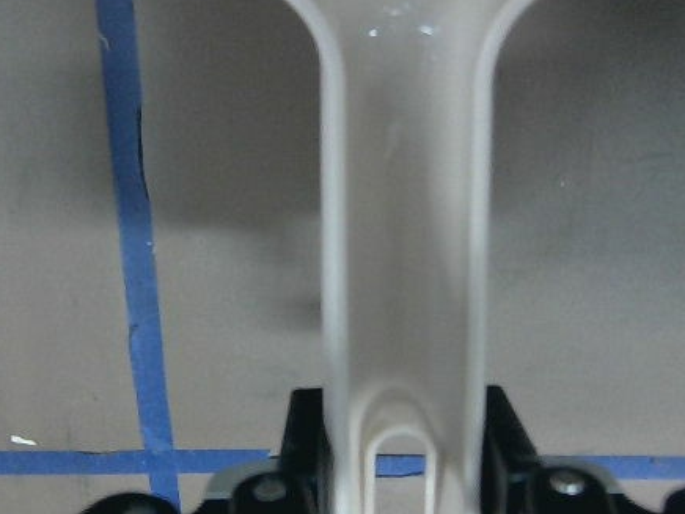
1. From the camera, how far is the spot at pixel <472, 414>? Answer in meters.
0.146 m.
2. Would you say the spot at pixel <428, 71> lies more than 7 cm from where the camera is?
yes
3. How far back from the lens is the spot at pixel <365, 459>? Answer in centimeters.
Maybe 16.2 cm.
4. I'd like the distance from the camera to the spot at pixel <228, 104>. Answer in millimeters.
I'd say 204 mm.
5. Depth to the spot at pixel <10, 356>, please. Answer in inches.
Around 9.1 in.
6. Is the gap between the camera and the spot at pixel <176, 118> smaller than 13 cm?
no
